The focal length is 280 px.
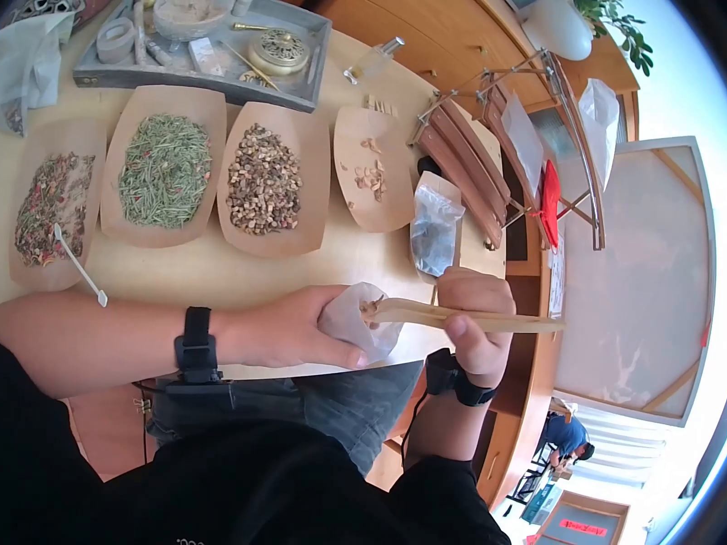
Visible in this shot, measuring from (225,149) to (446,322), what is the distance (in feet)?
0.84

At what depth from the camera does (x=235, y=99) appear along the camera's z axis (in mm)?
242

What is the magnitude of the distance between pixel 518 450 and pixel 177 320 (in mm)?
1117

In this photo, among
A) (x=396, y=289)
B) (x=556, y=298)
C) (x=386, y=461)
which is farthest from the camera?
(x=556, y=298)

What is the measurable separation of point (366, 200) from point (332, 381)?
37.7cm

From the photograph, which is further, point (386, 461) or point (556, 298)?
point (556, 298)

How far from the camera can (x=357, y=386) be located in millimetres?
564

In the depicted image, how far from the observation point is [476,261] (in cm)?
53.8

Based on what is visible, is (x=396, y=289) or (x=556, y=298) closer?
(x=396, y=289)

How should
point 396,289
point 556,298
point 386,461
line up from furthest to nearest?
point 556,298 → point 386,461 → point 396,289

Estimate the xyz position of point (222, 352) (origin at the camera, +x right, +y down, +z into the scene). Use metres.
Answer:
(-0.118, 0.068, 0.207)

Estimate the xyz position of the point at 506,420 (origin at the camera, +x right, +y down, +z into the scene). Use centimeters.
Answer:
(50.5, 50.5, 77.0)

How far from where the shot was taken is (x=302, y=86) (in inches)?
11.69

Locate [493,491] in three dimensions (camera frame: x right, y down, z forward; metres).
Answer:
(0.532, 0.844, 0.745)

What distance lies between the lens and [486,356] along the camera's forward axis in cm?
21.1

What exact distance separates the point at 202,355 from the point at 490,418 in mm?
972

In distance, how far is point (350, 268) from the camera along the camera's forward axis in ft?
1.16

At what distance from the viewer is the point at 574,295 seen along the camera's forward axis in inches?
35.76

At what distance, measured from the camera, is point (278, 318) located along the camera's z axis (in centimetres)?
22.9

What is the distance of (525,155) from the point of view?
12.61 inches

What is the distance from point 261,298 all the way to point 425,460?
33.6 centimetres

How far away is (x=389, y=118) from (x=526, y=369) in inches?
30.85
